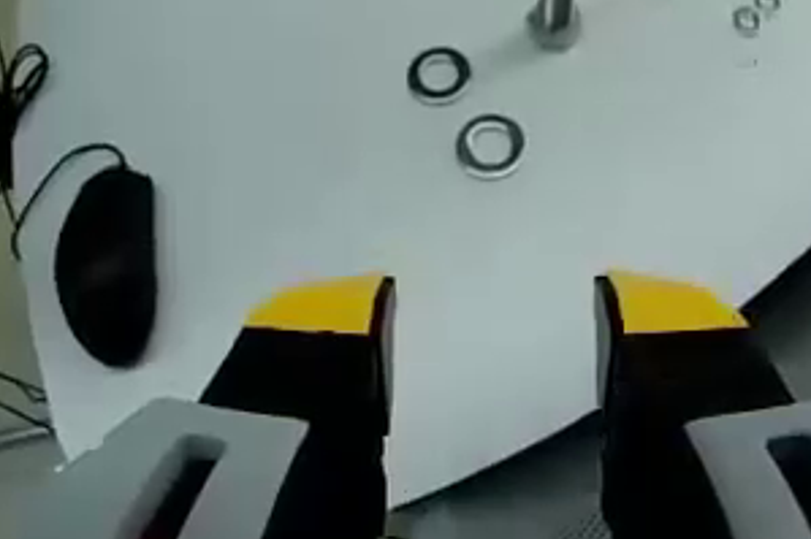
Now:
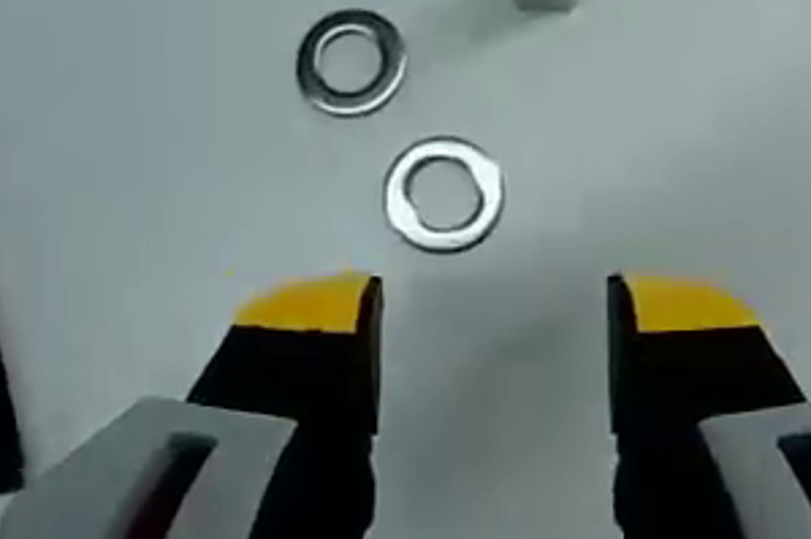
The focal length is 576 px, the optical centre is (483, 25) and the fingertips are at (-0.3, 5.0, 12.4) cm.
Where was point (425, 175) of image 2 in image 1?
[482, 137]
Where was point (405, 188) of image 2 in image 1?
[470, 144]
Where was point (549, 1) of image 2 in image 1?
[554, 42]
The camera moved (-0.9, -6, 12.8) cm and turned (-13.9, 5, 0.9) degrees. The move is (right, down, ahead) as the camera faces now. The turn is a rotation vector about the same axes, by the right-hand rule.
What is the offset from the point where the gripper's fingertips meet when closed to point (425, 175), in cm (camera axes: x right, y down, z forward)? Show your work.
Same point in image 1: (482, 137)
Lens distortion: small
With the camera's turn undone = (482, 137) rotated by (13.9, -5, -0.9) degrees = (432, -4)
Shift in y = -4 - 175 = -179 px
Pixels from centre = -4 - 25 = -29 px
Depth = (focal length · move down - pixels from centre · move ahead) / shift = (576 · (-6) - (-29) · 12.8) / (-179) = (-3456 - (-371.2)) / (-179) = -3084.8 / (-179) = 17.2 cm
Right of the camera = (x - centre x) · depth / focal length = (425 - 483) · 17.2 / 576 = -1.7 cm
Down from the camera = (y - centre y) · depth / focal length = (175 - 25) · 17.2 / 576 = 4.5 cm
Offset = (right, down, depth) - fingertips = (-1.7, 4.5, 17.2) - (-0.3, 5.0, 12.4) = (-1.4, -0.5, 4.8) cm
If I closed now, would that point be between the fingertips? no
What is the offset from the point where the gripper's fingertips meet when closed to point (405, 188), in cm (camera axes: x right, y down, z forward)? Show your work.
Same point in image 1: (470, 144)
Lens distortion: small
With the camera's turn undone = (470, 144) rotated by (13.9, -5, -0.9) degrees = (421, 3)
Shift in y = 3 - 188 = -185 px
Pixels from centre = 3 - 25 = -22 px
Depth = (focal length · move down - pixels from centre · move ahead) / shift = (576 · (-6) - (-22) · 12.8) / (-185) = (-3456 - (-281.6)) / (-185) = -3174.4 / (-185) = 17.2 cm
Right of the camera ≈ -2.4 cm
Down from the camera ≈ 5.0 cm
Offset = (right, down, depth) - fingertips = (-2.4, 5.0, 17.2) - (-0.3, 5.0, 12.4) = (-2.1, 0.0, 4.8) cm
If I closed now, would that point be between the fingertips? no
